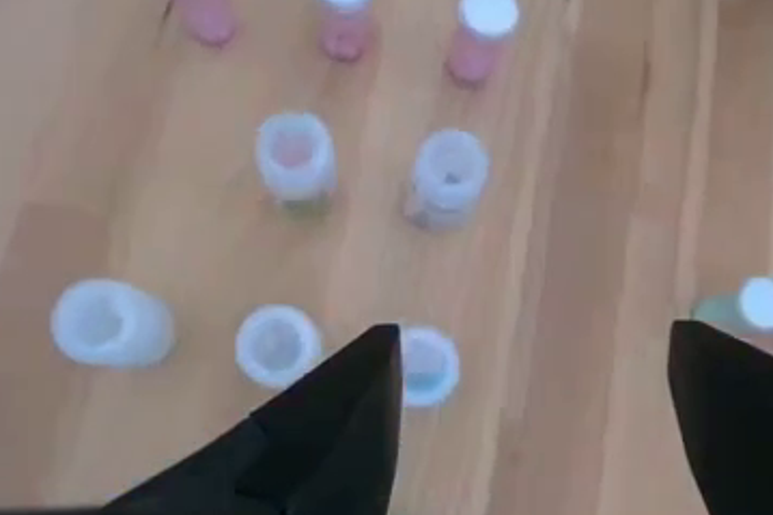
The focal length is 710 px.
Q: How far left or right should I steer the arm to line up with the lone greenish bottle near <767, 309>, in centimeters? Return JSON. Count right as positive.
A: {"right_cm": 14.1}
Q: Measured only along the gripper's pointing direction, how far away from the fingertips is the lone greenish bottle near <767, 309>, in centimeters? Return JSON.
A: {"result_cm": 22.9}
